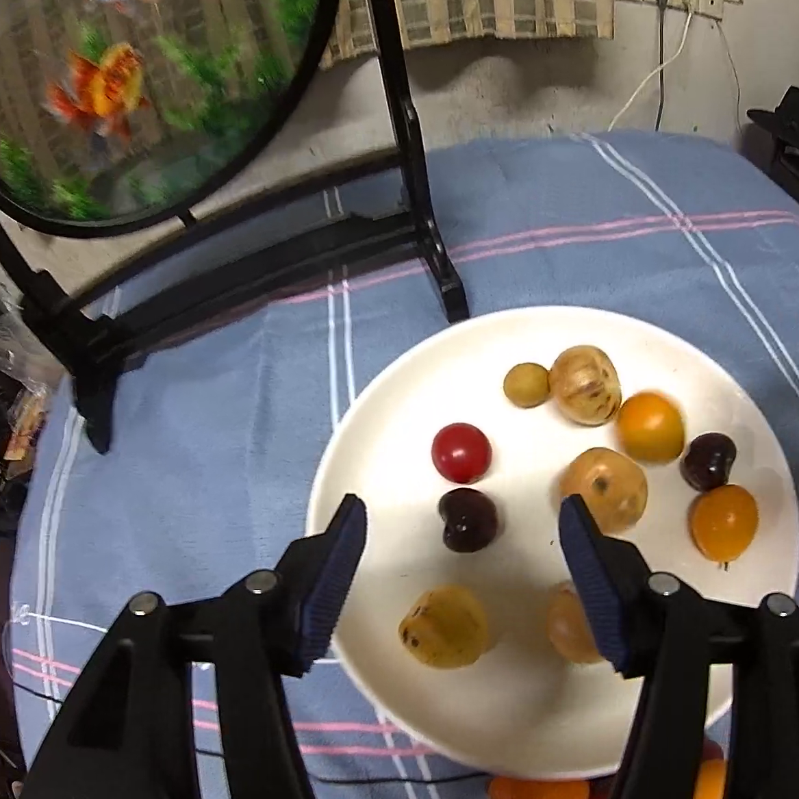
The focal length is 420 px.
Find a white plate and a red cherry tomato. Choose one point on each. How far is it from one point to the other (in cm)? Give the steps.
White plate: at (527, 714), depth ~ 15.0 cm
Red cherry tomato: at (462, 448), depth ~ 21.0 cm
Offset across the image ~ 12.4 cm
Depth offset = 21.0 - 15.0 = 6.0 cm
Total distance = sqrt(offset across the image**2 + depth offset**2) = sqrt(12.4**2 + 6.0**2) = 13.8 cm
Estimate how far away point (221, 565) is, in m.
0.210
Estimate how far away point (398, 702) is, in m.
0.144
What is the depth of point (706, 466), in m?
0.193
